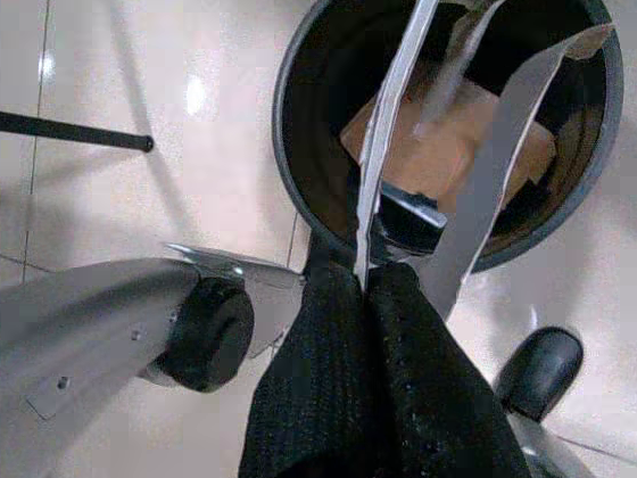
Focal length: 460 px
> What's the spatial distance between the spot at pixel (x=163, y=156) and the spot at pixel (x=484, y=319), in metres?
About 0.540 metres.
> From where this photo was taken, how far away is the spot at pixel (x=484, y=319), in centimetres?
About 58.8 centimetres.
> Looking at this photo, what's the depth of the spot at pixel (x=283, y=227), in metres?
About 0.681 metres.
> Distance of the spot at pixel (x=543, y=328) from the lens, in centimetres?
About 56.5 centimetres.
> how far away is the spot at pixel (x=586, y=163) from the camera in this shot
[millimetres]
About 324 millimetres.
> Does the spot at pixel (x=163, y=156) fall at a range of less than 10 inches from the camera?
Nope.
